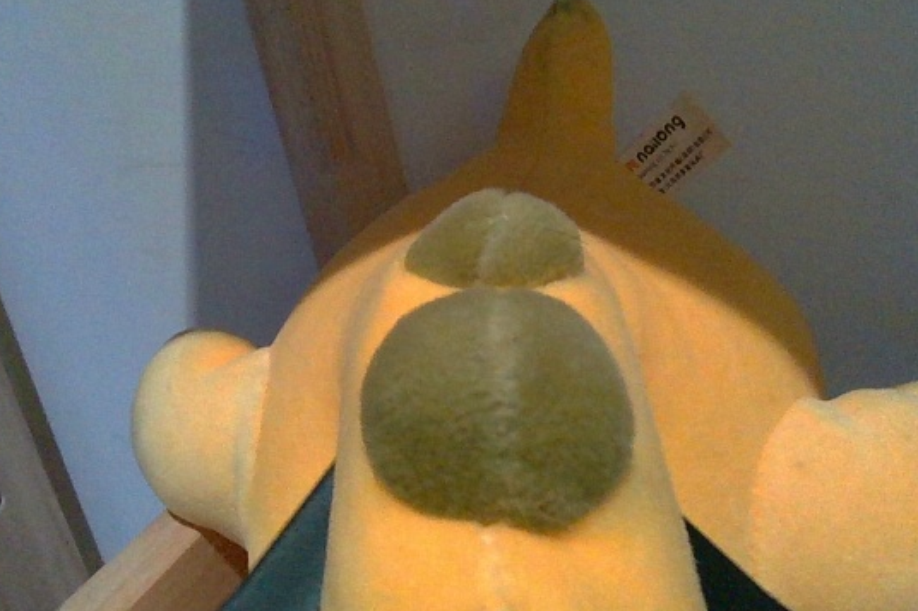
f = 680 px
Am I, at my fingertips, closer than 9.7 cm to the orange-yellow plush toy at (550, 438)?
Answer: yes
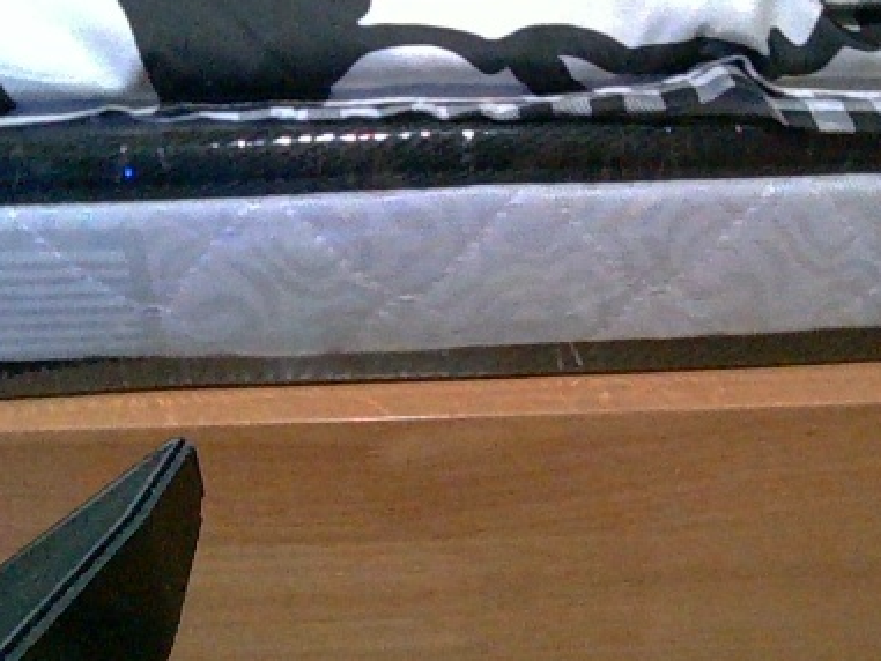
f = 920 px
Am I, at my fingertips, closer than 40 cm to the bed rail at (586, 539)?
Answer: yes
